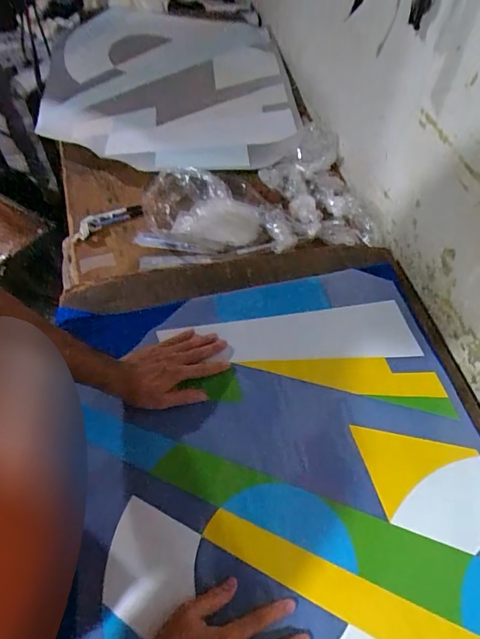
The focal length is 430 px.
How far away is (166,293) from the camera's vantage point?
0.771 meters

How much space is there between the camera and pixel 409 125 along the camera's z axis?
742 millimetres

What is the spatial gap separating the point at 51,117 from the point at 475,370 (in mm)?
966

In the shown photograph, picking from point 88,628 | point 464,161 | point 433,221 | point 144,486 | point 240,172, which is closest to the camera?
point 88,628

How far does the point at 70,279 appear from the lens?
35.62 inches

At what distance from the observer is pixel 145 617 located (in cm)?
48.4

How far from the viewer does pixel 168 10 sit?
117.1 centimetres

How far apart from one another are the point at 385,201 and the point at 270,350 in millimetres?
400

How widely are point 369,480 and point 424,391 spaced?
17.3 centimetres

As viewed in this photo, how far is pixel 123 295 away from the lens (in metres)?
0.756

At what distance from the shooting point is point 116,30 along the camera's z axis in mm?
1084

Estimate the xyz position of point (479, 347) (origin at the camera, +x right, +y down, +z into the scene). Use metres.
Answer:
(0.377, 0.044, 0.666)

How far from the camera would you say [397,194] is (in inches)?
32.42

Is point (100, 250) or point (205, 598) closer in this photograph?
point (205, 598)

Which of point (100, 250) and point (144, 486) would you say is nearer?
point (144, 486)

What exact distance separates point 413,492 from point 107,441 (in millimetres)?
420

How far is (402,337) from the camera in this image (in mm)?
714

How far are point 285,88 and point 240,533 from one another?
978 mm

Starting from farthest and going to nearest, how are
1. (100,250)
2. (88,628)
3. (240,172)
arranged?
1. (240,172)
2. (100,250)
3. (88,628)

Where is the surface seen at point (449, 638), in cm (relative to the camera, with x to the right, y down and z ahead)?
(24.3, 37.0, 48.0)

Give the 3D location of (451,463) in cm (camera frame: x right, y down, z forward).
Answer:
(30.3, 20.5, 60.0)

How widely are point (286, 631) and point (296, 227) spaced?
2.209 ft
